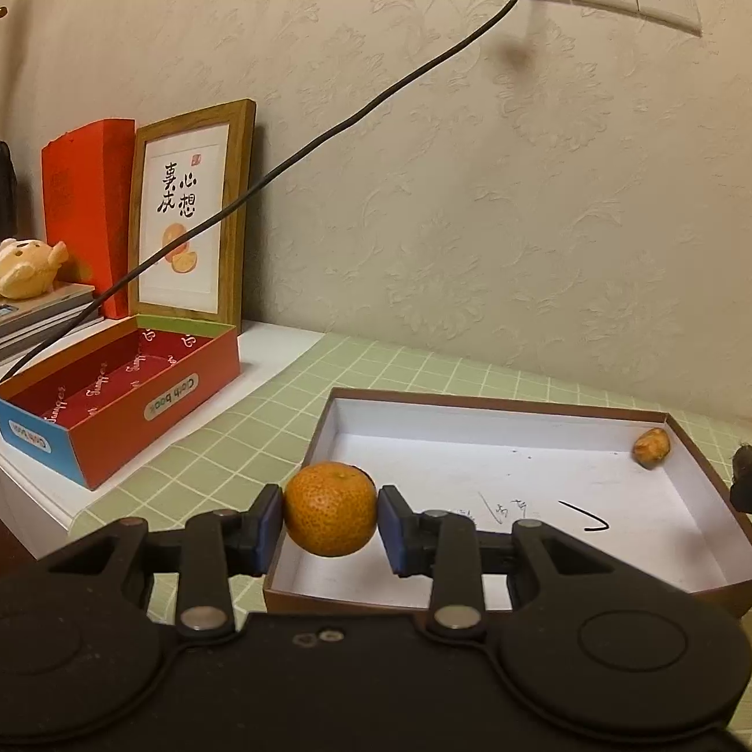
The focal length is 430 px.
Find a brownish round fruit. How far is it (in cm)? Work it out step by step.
Pixel: (331, 500)
Opposite edges: (330, 462), (330, 556)
Apparent span = 556 - 462 = 94 px
Physical span ~ 3.3 cm
Distance = focal length * physical span / apparent span = 430 * 3.3 / 94 = 15.1 cm
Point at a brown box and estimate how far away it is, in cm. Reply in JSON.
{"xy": [498, 463], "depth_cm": 34.5}
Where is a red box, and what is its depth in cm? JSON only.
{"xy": [87, 165], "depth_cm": 59.6}
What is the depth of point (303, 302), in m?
0.641
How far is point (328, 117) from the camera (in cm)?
49.9
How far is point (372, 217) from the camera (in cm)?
53.9
